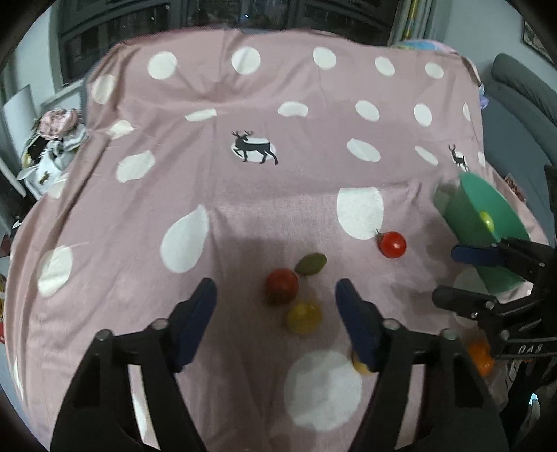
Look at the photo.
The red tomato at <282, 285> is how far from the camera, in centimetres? 16.2
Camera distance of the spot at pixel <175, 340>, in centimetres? 6.4
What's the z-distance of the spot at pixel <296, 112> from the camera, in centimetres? 41.4
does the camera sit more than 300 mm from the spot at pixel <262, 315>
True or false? false
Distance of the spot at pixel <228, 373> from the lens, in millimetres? 122
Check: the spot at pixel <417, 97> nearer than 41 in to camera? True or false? true
